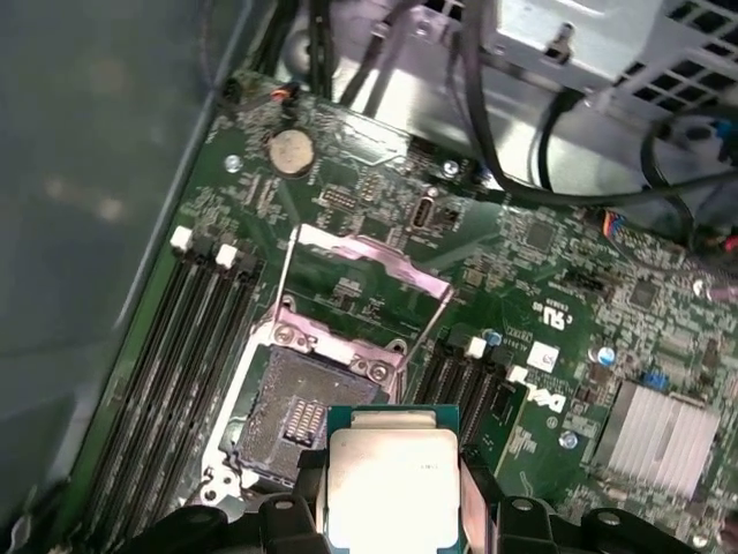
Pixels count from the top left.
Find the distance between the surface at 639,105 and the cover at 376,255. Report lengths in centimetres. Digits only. 15.5
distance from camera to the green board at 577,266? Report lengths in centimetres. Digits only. 21.9
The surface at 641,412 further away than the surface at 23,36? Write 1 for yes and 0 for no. 1
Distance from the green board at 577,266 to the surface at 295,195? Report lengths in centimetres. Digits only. 13.8
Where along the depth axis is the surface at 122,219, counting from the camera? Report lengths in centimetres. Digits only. 17.3
